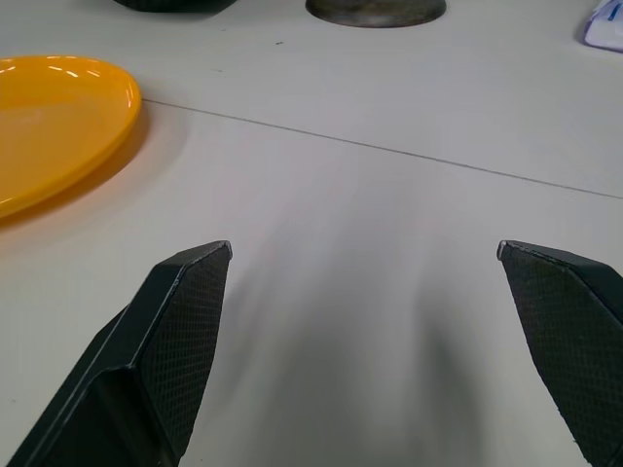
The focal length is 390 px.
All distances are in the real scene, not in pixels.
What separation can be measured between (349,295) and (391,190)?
82mm

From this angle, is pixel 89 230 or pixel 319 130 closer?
pixel 89 230

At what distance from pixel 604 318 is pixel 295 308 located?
0.12 metres

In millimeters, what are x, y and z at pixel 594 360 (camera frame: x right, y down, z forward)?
(51, 23, 68)

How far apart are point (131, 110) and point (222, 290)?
0.20 m

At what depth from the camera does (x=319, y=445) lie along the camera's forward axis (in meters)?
0.13

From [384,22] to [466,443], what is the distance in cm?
41.5

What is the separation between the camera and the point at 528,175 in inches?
9.39

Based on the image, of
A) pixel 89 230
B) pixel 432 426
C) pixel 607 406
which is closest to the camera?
pixel 607 406

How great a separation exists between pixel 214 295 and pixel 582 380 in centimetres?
7.7

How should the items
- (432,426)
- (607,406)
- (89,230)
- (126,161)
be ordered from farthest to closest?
(126,161), (89,230), (432,426), (607,406)

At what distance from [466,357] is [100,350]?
133 millimetres

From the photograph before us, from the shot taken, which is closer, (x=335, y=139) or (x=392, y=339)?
(x=392, y=339)

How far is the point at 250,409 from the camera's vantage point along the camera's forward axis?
0.436 feet

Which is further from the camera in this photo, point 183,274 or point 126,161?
point 126,161

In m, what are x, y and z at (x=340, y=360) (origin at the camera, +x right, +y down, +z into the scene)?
(0.013, 0.050, 0.149)

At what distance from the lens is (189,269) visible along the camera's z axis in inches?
3.02

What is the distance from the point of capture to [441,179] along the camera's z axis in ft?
0.77

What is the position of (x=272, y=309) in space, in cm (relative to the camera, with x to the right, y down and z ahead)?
(-1.5, 3.3, 16.5)

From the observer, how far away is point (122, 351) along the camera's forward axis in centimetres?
6.0

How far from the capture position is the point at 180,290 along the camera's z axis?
71 millimetres

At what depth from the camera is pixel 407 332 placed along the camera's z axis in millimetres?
158

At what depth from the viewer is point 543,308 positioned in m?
0.08
